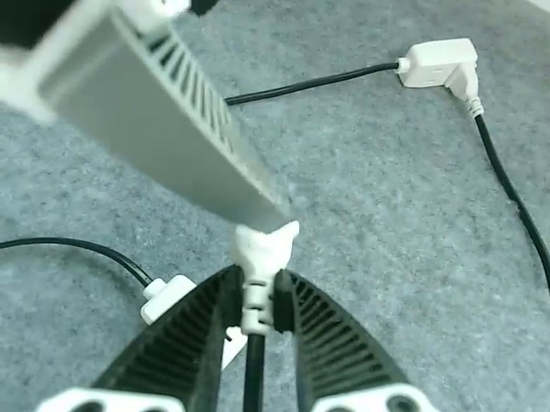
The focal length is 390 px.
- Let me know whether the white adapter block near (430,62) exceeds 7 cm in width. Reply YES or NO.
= NO
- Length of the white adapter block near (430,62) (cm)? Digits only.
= 5.4
